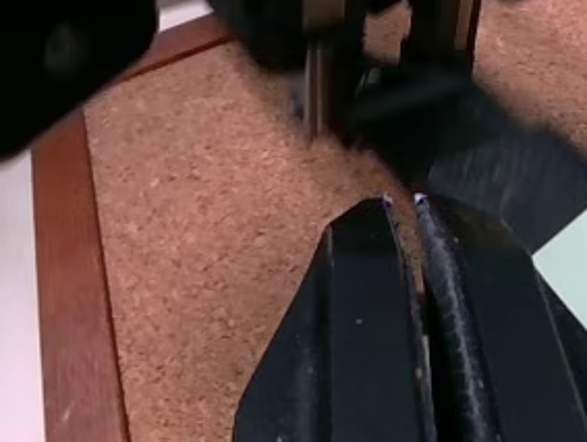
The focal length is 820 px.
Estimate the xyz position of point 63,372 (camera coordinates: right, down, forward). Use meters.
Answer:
(-0.057, 0.037, 0.210)

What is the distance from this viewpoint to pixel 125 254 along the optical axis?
232 millimetres

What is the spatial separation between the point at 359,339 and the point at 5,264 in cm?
19.8

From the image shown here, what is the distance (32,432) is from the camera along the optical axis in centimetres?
20.3

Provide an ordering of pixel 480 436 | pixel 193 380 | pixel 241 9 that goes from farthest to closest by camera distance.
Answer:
pixel 193 380, pixel 241 9, pixel 480 436

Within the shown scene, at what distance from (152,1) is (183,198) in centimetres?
11.7

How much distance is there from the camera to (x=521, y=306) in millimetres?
70

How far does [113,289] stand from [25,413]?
38 millimetres

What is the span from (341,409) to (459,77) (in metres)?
0.124

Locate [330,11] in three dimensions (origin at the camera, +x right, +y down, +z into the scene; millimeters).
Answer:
(6, -33, 127)

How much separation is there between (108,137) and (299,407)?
0.691 ft

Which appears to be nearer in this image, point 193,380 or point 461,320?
point 461,320

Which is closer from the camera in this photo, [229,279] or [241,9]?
[241,9]

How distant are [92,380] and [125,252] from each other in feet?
0.132

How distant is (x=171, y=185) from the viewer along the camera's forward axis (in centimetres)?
24.4

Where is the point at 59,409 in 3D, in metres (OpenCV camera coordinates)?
(-0.056, 0.045, 0.203)

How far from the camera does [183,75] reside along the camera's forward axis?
276 mm

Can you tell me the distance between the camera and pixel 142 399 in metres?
0.200

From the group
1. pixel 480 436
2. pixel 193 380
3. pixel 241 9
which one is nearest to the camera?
pixel 480 436

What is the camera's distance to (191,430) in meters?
0.191

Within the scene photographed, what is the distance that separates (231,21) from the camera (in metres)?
0.129

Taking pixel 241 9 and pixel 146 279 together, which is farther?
pixel 146 279

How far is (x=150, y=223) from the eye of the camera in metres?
0.236
